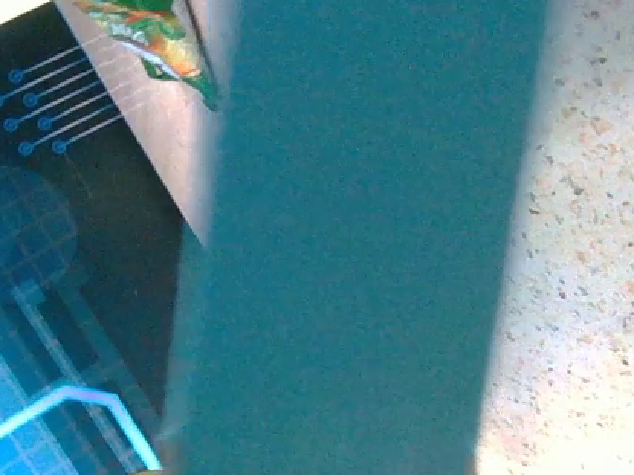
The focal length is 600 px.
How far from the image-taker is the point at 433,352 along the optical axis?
0.06 m

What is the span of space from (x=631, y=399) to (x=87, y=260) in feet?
2.42

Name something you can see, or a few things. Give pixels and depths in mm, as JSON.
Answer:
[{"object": "teal panel", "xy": [361, 242], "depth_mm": 58}]

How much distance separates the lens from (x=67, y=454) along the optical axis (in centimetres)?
76.2

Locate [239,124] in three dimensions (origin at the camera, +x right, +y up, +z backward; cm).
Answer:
(-0.7, 1.0, -5.6)

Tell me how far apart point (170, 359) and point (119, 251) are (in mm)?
166

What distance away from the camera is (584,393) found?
0.21m

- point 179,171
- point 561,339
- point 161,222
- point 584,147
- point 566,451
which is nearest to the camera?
point 584,147

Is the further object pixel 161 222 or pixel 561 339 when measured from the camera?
pixel 161 222

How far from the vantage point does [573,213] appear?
6.85 inches

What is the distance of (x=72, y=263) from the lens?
795 millimetres

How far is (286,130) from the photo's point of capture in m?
0.06

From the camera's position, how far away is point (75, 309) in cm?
78.8

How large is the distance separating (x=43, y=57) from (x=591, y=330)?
0.83m

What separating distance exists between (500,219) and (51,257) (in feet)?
2.69

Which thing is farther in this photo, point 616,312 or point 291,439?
point 616,312

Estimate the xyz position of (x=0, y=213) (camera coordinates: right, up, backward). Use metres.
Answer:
(-0.420, 0.033, -0.775)

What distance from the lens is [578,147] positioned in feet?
0.53
